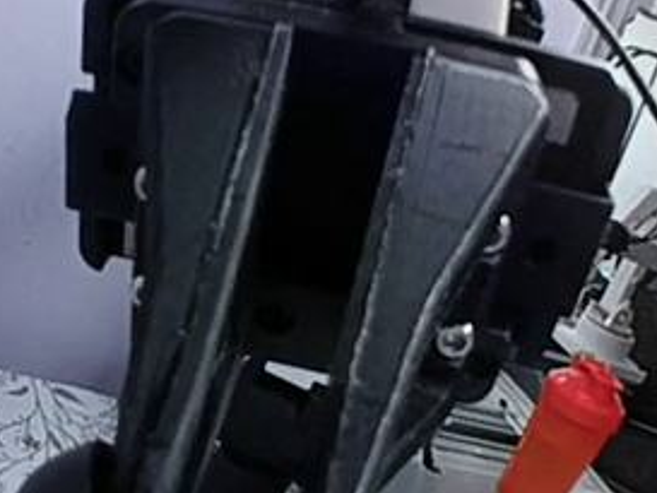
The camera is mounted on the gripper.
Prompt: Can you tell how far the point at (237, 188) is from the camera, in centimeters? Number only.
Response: 10.5

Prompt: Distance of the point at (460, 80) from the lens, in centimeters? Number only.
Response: 12.0

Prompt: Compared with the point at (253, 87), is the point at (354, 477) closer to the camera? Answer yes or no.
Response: Yes.

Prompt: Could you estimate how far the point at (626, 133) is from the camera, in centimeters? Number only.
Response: 14.5

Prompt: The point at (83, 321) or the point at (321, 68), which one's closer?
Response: point at (321, 68)

